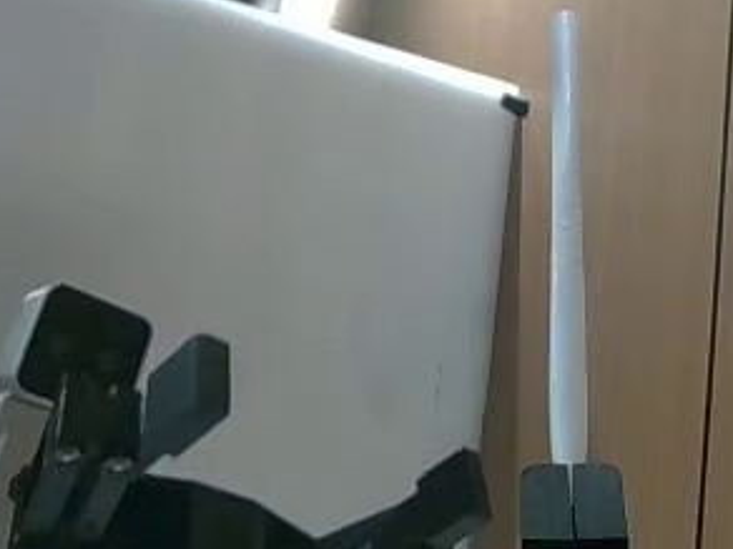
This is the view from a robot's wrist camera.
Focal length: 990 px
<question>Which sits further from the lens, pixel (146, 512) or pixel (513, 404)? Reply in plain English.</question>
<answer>Pixel (513, 404), it's more distant.</answer>
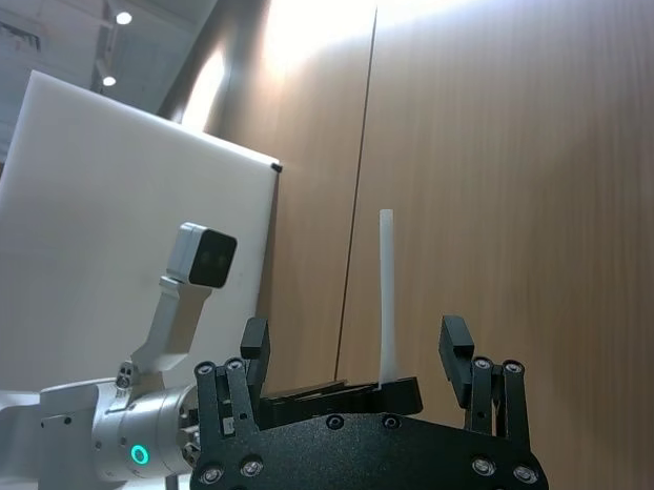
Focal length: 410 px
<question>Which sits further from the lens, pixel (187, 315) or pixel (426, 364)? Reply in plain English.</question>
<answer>Pixel (426, 364), it's more distant.</answer>
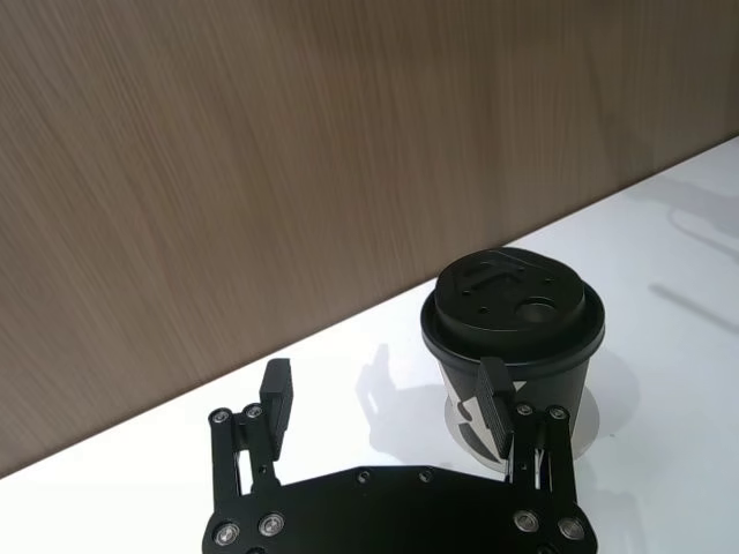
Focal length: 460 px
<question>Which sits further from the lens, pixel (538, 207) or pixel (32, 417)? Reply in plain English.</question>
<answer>Pixel (538, 207), it's more distant.</answer>
